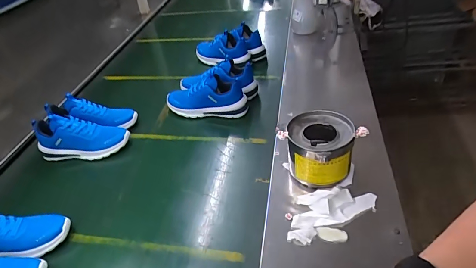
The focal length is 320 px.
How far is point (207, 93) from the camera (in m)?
0.964
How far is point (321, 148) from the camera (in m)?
0.669
